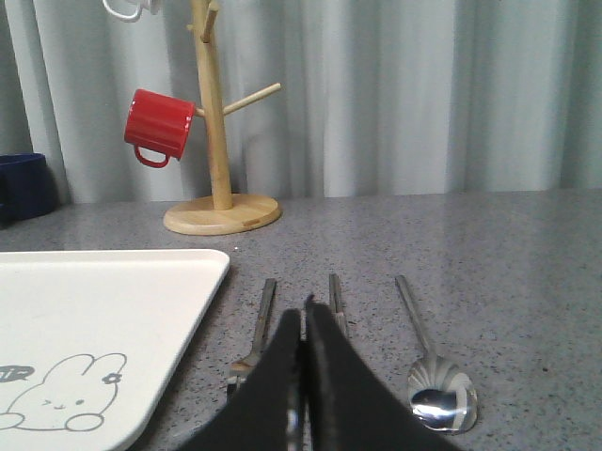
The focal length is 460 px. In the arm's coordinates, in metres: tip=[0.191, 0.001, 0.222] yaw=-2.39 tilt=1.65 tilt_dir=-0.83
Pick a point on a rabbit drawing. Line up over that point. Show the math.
Rabbit drawing: at (76, 392)
Where the gripper would land: below the image
Error right in the image ≈ -0.143 m
Error up in the image ≈ 0.135 m
Image right, in the arm's axes = (cos(yaw), sin(yaw)) = (cos(-2.39), sin(-2.39)) = (-0.731, -0.683)
Image up, in the arm's axes = (-sin(yaw), cos(yaw)) = (0.683, -0.731)
Move = error right * image right + error up * image up = -0.143 * (-0.731, -0.683) + 0.135 * (0.683, -0.731) = (0.197, -0.001) m
New position = tip + move = (0.191, 0.001) + (0.197, -0.001) = (0.388, 0.000) m
Distance to move = sqrt(0.197^2 + (-0.001)^2) = 0.197 m
Lined up before the move (within 0.02 m)? 0.197 >= 0.02, so no
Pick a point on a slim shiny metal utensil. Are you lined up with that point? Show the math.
Slim shiny metal utensil: at (442, 394)
Where the gripper would land: below the image
Error right in the image ≈ 0.068 m
Error up in the image ≈ 0.114 m
Image right, in the arm's axes = (cos(yaw), sin(yaw)) = (cos(-2.39), sin(-2.39)) = (-0.731, -0.683)
Image up, in the arm's axes = (-sin(yaw), cos(yaw)) = (0.683, -0.731)
Move = error right * image right + error up * image up = 0.068 * (-0.731, -0.683) + 0.114 * (0.683, -0.731) = (0.028, -0.130) m
New position = tip + move = (0.191, 0.001) + (0.028, -0.130) = (0.219, -0.129) m
Distance to move = sqrt(0.028^2 + (-0.130)^2) = 0.133 m
Lined up (within 0.02 m)? 0.133 >= 0.02, so no
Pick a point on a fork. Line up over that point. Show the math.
Fork: at (241, 366)
Where the gripper would land: below the image
Error right in the image ≈ -0.044 m
Error up in the image ≈ 0.136 m
Image right, in the arm's axes = (cos(yaw), sin(yaw)) = (cos(-2.39), sin(-2.39)) = (-0.731, -0.683)
Image up, in the arm's axes = (-sin(yaw), cos(yaw)) = (0.683, -0.731)
Move = error right * image right + error up * image up = -0.044 * (-0.731, -0.683) + 0.136 * (0.683, -0.731) = (0.125, -0.069) m
New position = tip + move = (0.191, 0.001) + (0.125, -0.069) = (0.316, -0.068) m
Distance to move = sqrt(0.125^2 + (-0.069)^2) = 0.143 m
Lined up before the move (within 0.02 m)? 0.143 >= 0.02, so no
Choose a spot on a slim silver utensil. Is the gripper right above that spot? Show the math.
Slim silver utensil: at (333, 281)
Where the gripper would land: below the image
Error right in the image ≈ 0.020 m
Error up in the image ≈ 0.274 m
Image right, in the arm's axes = (cos(yaw), sin(yaw)) = (cos(-2.39), sin(-2.39)) = (-0.731, -0.683)
Image up, in the arm's axes = (-sin(yaw), cos(yaw)) = (0.683, -0.731)
Move = error right * image right + error up * image up = 0.020 * (-0.731, -0.683) + 0.274 * (0.683, -0.731) = (0.173, -0.214) m
New position = tip + move = (0.191, 0.001) + (0.173, -0.214) = (0.364, -0.213) m
Distance to move = sqrt(0.173^2 + (-0.214)^2) = 0.275 m
Lined up (within 0.02 m)? 0.275 >= 0.02, so no
